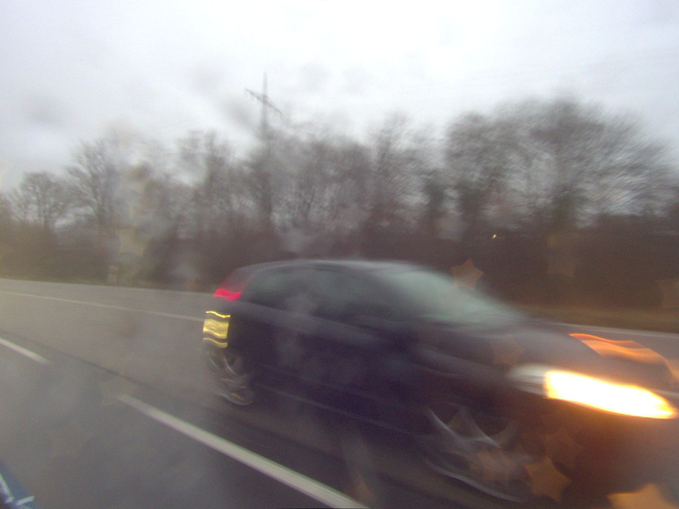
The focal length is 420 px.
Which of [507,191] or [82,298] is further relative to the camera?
[507,191]

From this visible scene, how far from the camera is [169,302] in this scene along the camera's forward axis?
13910 millimetres

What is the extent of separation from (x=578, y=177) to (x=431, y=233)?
6310 mm

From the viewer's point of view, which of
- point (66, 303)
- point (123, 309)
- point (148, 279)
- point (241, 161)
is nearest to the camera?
point (241, 161)

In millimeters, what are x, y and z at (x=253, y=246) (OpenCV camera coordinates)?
(-4900, -426, 24040)

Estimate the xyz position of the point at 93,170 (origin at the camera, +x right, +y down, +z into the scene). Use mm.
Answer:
(-37349, -12423, 63180)

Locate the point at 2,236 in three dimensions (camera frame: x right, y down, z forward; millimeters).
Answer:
(-38017, -1942, 46598)

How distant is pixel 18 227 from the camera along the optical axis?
4824cm

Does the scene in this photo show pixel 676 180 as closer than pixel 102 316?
No

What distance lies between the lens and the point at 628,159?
1632 centimetres

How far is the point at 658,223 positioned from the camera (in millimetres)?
15090

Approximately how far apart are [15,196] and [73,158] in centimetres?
1583

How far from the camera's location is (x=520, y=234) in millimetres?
17601

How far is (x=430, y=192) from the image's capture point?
2759 centimetres

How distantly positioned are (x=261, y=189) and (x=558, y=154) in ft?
72.1

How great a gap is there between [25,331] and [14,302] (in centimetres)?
803

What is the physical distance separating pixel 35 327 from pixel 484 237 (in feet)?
50.8

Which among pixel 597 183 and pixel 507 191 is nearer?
pixel 597 183

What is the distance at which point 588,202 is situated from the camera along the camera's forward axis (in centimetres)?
1852

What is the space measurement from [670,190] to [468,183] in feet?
47.9

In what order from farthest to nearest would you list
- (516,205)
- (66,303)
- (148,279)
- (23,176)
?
(23,176), (148,279), (516,205), (66,303)

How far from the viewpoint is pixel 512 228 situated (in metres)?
16.5

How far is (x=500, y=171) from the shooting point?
26944mm
